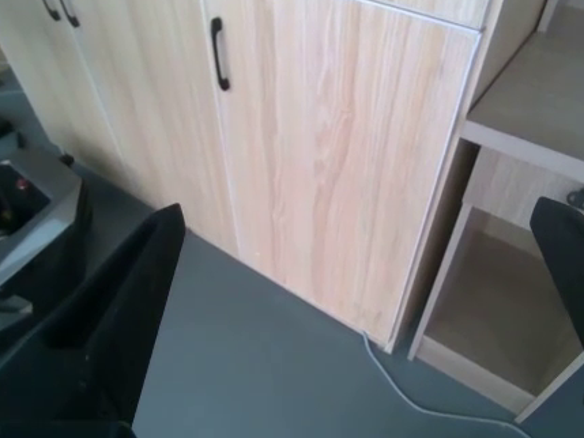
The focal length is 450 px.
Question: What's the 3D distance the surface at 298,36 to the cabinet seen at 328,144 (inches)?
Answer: The distance is about 6.8 in.

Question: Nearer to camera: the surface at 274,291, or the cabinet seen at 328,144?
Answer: the cabinet seen at 328,144

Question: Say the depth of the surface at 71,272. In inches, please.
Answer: Estimated at 45.4 in.

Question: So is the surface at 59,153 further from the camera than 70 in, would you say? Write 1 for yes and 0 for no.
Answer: 0

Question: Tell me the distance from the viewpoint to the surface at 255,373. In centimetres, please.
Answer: It's about 103.6 cm away.

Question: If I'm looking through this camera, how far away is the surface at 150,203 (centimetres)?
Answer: I'd estimate 126.5 cm.

